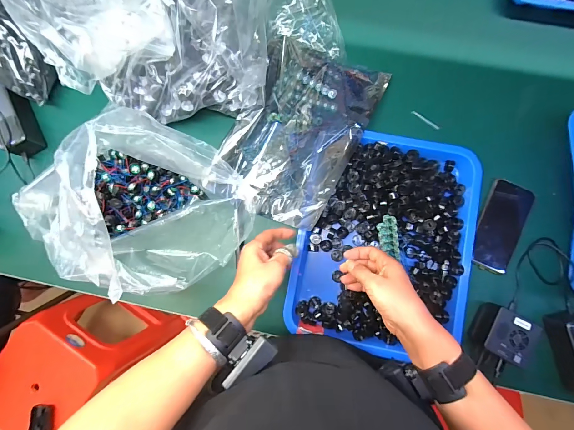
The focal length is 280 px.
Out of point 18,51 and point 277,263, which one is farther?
point 18,51

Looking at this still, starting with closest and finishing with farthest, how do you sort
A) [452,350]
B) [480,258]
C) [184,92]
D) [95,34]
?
1. [452,350]
2. [95,34]
3. [184,92]
4. [480,258]

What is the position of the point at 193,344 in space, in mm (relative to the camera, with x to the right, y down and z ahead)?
(-101, 139, 303)

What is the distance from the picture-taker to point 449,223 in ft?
1.66

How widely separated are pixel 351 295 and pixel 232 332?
0.827 feet

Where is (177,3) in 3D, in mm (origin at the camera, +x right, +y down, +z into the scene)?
(-155, -298, 398)

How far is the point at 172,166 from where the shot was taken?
19.62 inches

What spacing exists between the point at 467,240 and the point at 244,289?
0.40 meters

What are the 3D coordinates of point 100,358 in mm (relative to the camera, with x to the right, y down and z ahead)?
(-561, 432, 849)

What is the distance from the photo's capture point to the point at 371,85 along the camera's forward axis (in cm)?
52.5

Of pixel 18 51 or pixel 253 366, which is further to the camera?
pixel 18 51

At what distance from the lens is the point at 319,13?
21.98 inches

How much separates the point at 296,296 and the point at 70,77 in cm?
47.4

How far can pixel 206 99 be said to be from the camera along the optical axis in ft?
1.62

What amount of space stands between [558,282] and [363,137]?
0.43m

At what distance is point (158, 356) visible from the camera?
29.8 cm

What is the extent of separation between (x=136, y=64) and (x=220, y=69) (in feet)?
0.44

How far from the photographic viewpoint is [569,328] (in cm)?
46.4

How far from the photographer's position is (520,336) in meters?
0.46

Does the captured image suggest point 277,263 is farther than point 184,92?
No

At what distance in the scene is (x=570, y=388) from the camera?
47.1 centimetres

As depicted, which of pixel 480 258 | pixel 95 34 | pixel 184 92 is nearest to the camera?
pixel 95 34

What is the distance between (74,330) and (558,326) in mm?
1173
